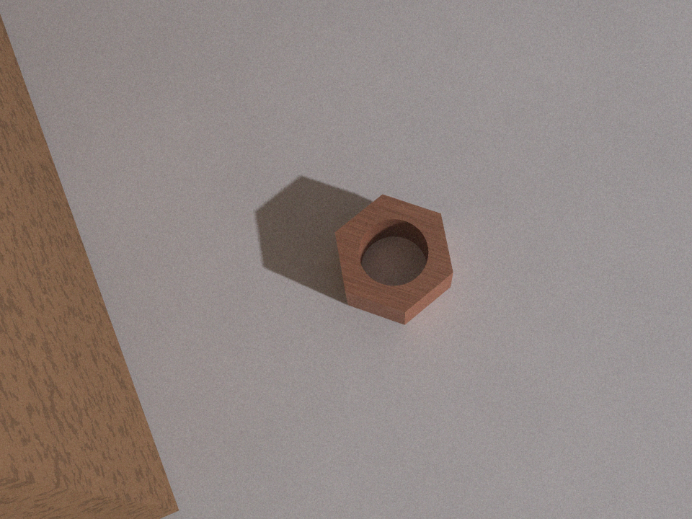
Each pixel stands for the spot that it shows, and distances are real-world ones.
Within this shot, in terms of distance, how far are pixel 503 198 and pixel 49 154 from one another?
0.147 meters

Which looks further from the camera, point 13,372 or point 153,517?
point 153,517

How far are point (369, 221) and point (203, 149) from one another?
6.5cm

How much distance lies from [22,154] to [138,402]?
8.0 centimetres

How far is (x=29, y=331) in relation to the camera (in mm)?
215

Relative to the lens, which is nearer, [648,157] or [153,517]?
[153,517]

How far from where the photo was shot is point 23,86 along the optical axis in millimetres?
330

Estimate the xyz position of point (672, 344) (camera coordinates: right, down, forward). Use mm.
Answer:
(98, 26, 300)

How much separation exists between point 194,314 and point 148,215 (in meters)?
0.037

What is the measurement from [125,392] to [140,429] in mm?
11

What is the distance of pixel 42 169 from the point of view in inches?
11.93

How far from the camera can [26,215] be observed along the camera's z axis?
0.257 meters

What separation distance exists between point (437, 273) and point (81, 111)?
13.3cm

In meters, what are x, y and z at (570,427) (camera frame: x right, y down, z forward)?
(0.066, 0.049, 0.295)

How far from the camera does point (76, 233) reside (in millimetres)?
316

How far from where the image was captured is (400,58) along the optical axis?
332 mm

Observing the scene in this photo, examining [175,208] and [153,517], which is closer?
[153,517]

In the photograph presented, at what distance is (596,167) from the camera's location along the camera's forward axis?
1.040ft

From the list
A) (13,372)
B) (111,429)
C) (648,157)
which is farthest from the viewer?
(648,157)

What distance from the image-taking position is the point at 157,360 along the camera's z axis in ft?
1.007

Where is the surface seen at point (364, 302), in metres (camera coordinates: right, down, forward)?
(0.005, 0.013, 0.297)

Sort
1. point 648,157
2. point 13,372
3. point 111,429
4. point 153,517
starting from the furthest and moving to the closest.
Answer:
point 648,157, point 153,517, point 111,429, point 13,372

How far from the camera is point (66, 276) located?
10.82 inches
